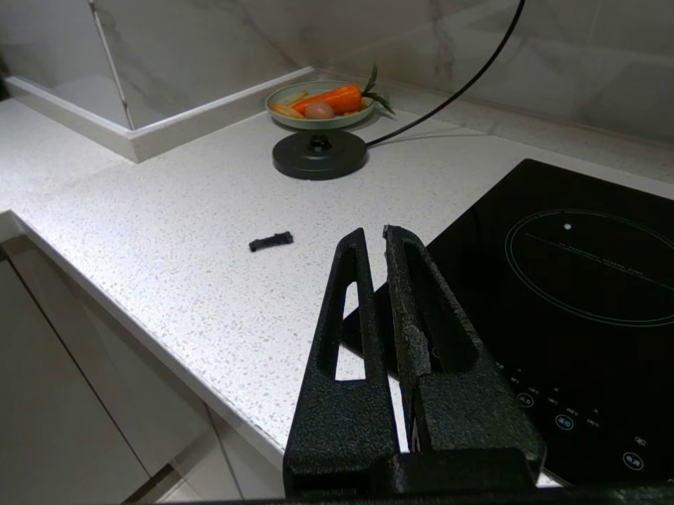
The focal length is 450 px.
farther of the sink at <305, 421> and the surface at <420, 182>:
not in the image
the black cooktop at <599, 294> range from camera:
43 centimeters
